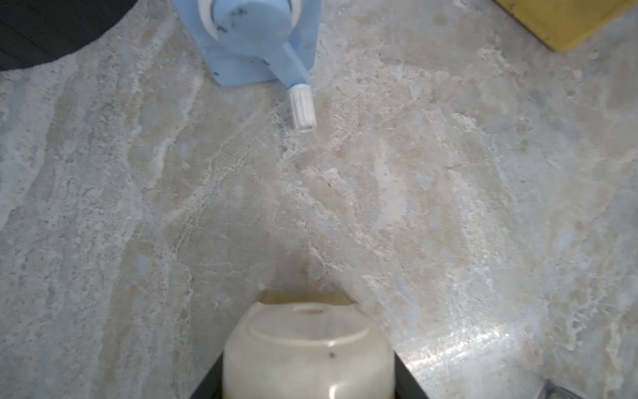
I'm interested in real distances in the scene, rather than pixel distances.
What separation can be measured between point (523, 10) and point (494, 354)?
0.586 feet

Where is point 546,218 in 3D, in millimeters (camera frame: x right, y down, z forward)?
(126, 10, 157)

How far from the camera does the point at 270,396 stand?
2.38 inches

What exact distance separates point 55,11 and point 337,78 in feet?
0.458

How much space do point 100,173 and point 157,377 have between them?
103mm

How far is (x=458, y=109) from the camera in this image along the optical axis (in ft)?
0.527

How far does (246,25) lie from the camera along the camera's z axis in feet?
0.299

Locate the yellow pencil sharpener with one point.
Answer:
[307,352]

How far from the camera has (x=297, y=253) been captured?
14.5 cm

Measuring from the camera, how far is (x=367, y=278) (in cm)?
14.6

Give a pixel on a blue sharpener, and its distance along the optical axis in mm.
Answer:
(256, 17), 89 mm

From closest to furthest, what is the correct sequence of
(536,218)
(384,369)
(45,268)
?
(384,369) < (45,268) < (536,218)

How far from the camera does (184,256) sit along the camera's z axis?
14.0 centimetres

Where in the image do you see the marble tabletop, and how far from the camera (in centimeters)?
(91, 207), 13.9 centimeters

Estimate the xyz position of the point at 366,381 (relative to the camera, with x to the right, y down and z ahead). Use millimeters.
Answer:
(11, 40, 65)

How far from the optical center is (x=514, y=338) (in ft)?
0.486

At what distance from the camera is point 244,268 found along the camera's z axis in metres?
0.142

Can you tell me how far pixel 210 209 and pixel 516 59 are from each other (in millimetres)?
194

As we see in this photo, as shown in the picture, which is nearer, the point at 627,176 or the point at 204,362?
the point at 204,362

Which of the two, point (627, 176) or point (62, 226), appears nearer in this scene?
point (62, 226)
